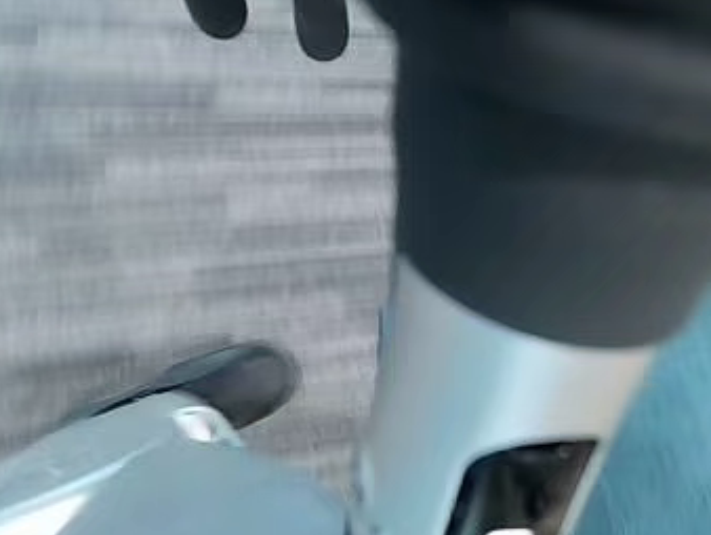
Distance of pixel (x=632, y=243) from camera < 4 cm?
No.

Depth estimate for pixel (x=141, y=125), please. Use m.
0.674 m.

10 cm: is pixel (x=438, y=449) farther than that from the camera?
No.

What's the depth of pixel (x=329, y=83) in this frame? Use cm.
74.7 cm.

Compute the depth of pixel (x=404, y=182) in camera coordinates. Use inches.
2.6 in.

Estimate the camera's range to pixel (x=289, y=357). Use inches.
27.9 in.

